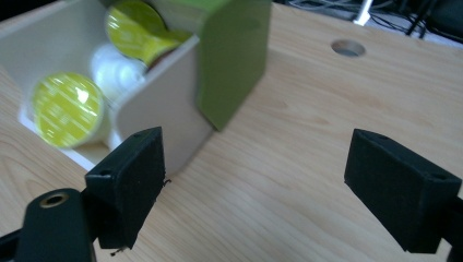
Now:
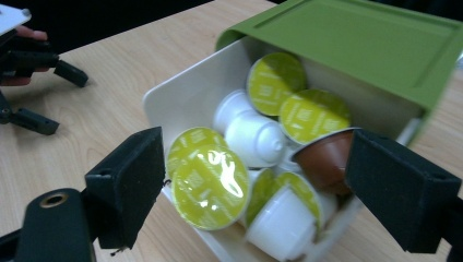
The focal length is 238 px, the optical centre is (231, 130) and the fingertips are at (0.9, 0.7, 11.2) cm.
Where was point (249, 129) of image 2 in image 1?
[111, 68]
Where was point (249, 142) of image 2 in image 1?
[111, 77]
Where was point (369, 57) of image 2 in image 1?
out of view
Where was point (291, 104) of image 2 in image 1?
[151, 45]
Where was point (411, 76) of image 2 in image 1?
out of view
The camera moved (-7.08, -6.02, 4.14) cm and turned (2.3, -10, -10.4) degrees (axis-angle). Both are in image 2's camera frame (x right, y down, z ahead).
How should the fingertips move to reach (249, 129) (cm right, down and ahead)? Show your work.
In image 1: (111, 68)
Lens distortion: small
With the camera's turn undone = (111, 68) rotated by (-2.3, 10, 10.4) degrees = (171, 66)
Shift in x = 171 - 249 = -78 px
Pixels from centre = 171 - 231 = -60 px
Depth = (focal length × move right - pixels from centre × move ahead) / shift = (238 × (-7.08) - (-60) × 4.14) / (-78) = (-1685.04 - (-248.4)) / (-78) = -1436.64 / (-78) = 18.4 cm
Right of the camera = (x - centre x) × depth / focal length = (249 - 231) × 18.4 / 238 = 1.4 cm
Down from the camera = (y - centre y) × depth / focal length = (129 - 130) × 18.4 / 238 = -0.1 cm
From the fingertips = (right, down, depth) - fingertips = (1.4, -0.1, 18.4) - (0.9, 0.7, 11.2) = (0.5, -0.8, 7.2) cm
Between the fingers? no
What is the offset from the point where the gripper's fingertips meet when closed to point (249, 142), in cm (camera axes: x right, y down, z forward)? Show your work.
In image 1: (111, 77)
Lens distortion: small
With the camera's turn undone = (111, 77) rotated by (-2.3, 10, 10.4) degrees = (170, 74)
Shift in x = 170 - 249 = -79 px
Pixels from centre = 170 - 231 = -61 px
Depth = (focal length × move right - pixels from centre × move ahead) / shift = (238 × (-7.08) - (-61) × 4.14) / (-79) = (-1685.04 - (-252.54)) / (-79) = -1432.5 / (-79) = 18.1 cm
Right of the camera = (x - centre x) × depth / focal length = (249 - 231) × 18.1 / 238 = 1.4 cm
Down from the camera = (y - centre y) × depth / focal length = (142 - 130) × 18.1 / 238 = 0.9 cm
From the fingertips = (right, down, depth) - fingertips = (1.4, 0.9, 18.1) - (0.9, 0.7, 11.2) = (0.5, 0.2, 6.9) cm
Between the fingers? no
